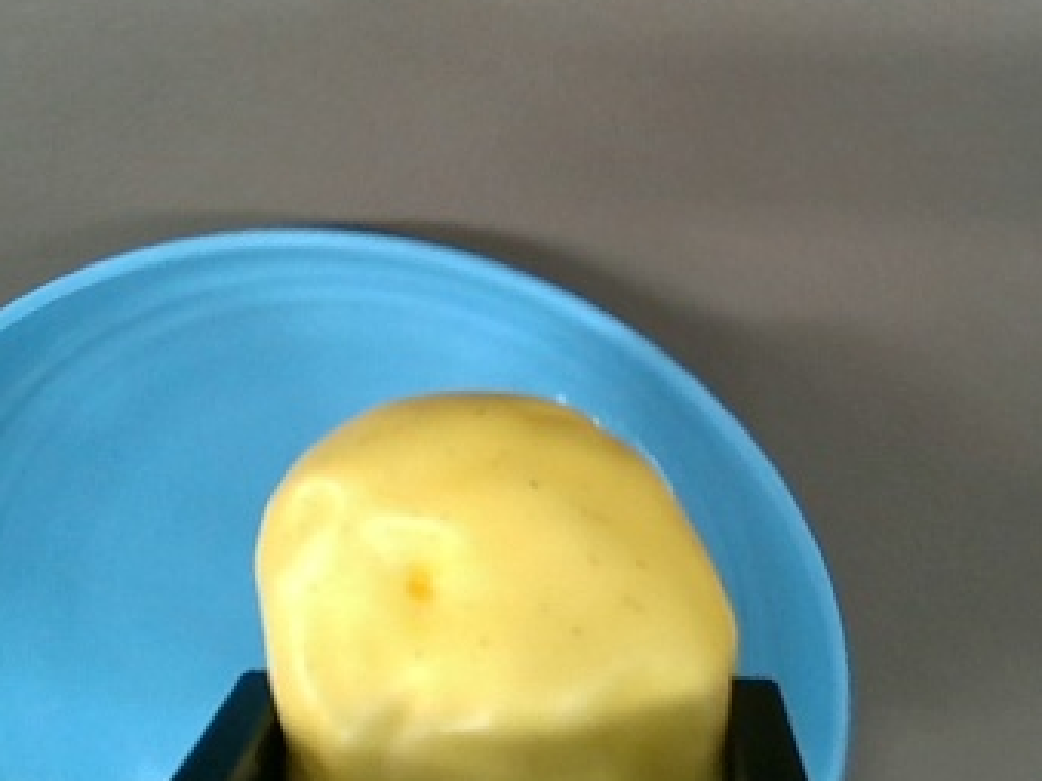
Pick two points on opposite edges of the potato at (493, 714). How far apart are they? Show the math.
Actual size: about 5.2 cm
Edges: (281, 714), (726, 714)
Size in pixels = 726 - 281 = 445 px
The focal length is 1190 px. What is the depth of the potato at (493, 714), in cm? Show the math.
Depth = focal length * actual size / size in pixels = 1190 * 5.2 / 445 = 13.9 cm
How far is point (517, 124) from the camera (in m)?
0.22
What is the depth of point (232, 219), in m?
0.22
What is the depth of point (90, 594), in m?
0.24
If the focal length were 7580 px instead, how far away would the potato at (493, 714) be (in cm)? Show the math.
Depth = focal length * actual size / size in pixels = 7580 * 5.2 / 445 = 88.6 cm
